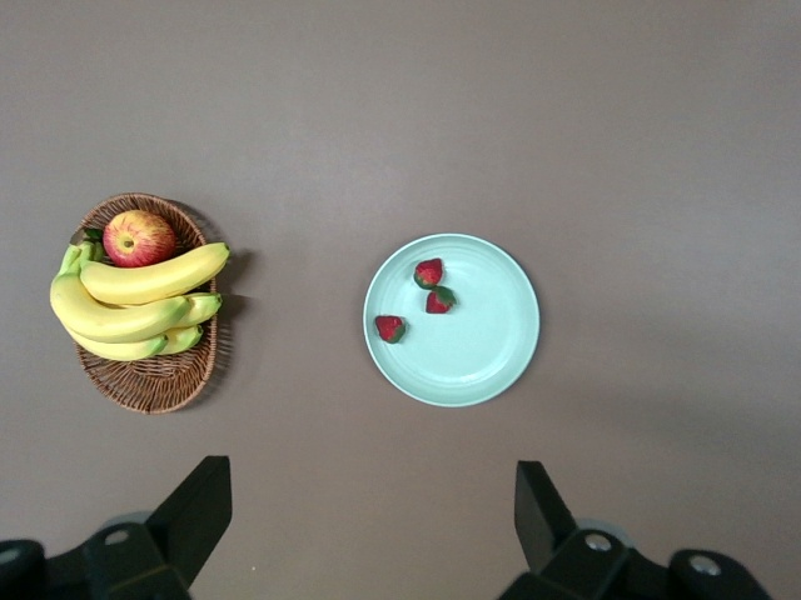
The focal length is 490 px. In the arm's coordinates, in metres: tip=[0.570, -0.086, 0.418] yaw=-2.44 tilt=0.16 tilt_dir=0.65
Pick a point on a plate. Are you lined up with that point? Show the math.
Plate: at (482, 356)
Where the gripper would land: (452, 329)
Offset right in the image: about 0.035 m
Offset up in the image: about -0.033 m
Image right, in the arm's axes = (cos(yaw), sin(yaw)) = (cos(-2.44), sin(-2.44)) = (-0.764, -0.645)
Image up, in the arm's axes = (-sin(yaw), cos(yaw)) = (0.645, -0.764)
Move = offset right * image right + offset up * image up = 0.035 * (-0.764, -0.645) + (-0.033) * (0.645, -0.764) = (-0.048, 0.003) m
Goal = tip + move = (0.570, -0.086) + (-0.048, 0.003) = (0.522, -0.083) m
Distance to move = sqrt((-0.048)^2 + 0.003^2) = 0.048 m
Lined up (within 0.02 m)? 0.048 >= 0.02, so no
